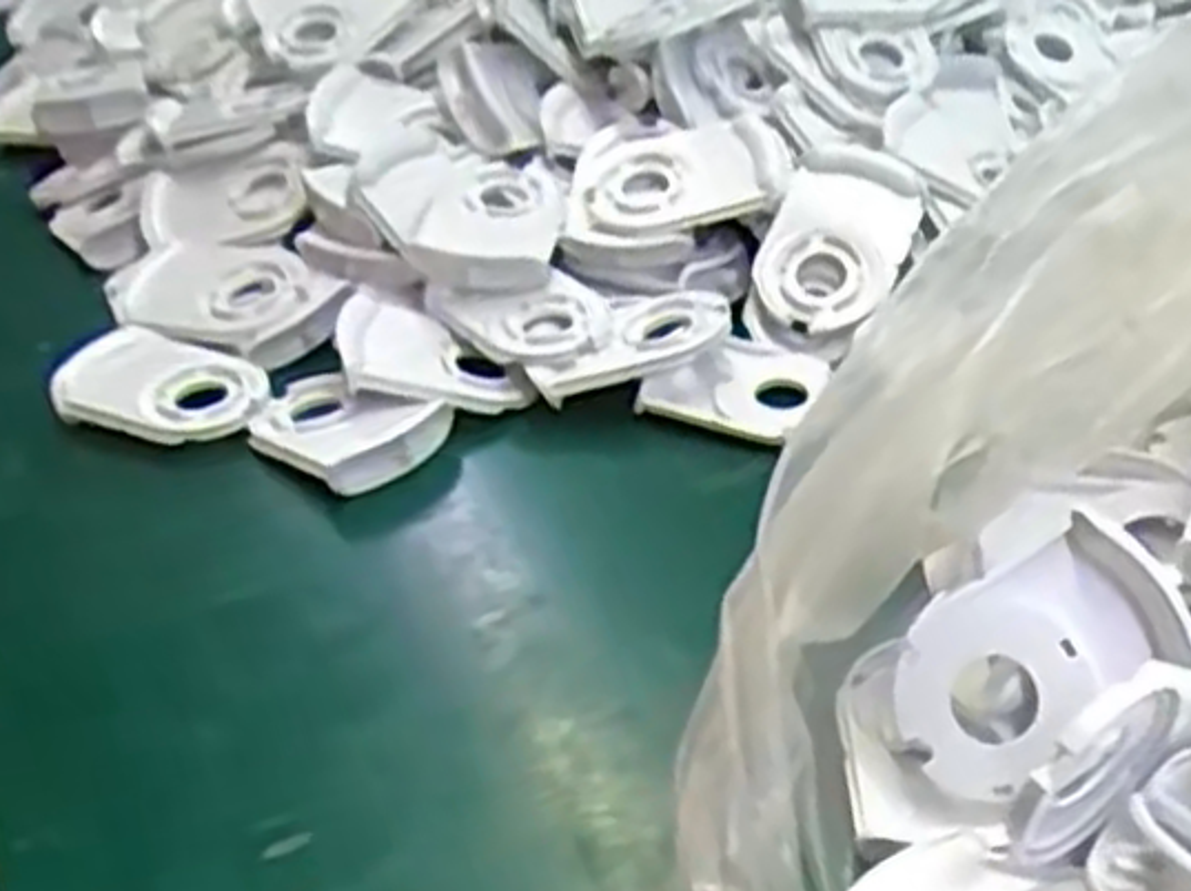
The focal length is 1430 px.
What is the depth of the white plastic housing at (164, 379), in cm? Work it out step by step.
Edges: (59, 365), (258, 413)
Physical size ≈ 8.4 cm
Apparent size = √((258 − 59)² + (413 − 365)²) = 205 px
Depth = focal length × physical size ÷ apparent size = 1430 × 8.4 ÷ 205 = 58.6 cm
